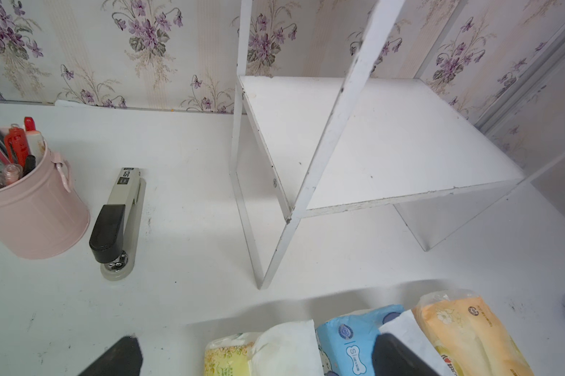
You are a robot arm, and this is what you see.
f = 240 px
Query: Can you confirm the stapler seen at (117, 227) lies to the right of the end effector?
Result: no
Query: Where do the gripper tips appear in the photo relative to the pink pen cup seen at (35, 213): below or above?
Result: In the photo, the gripper tips are below the pink pen cup seen at (35, 213).
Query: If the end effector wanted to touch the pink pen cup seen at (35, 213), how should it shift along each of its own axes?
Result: Go 23.4 centimeters left, 3.1 centimeters down and 16.3 centimeters forward.
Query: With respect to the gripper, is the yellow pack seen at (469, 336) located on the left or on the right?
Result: I'm going with right.
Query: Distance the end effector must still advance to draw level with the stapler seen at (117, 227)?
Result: Something like 17.9 centimeters.
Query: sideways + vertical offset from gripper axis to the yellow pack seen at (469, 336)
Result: To center the yellow pack seen at (469, 336) on the tool axis, the gripper moves 25.1 centimeters right and 17.0 centimeters down.
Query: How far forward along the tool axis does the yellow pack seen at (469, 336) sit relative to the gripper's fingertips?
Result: 13.1 centimeters along the approach axis.
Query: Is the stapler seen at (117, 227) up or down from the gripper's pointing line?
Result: In the end effector's frame, the vertical direction toward the stapler seen at (117, 227) is down.
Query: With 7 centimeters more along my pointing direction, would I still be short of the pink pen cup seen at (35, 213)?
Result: yes
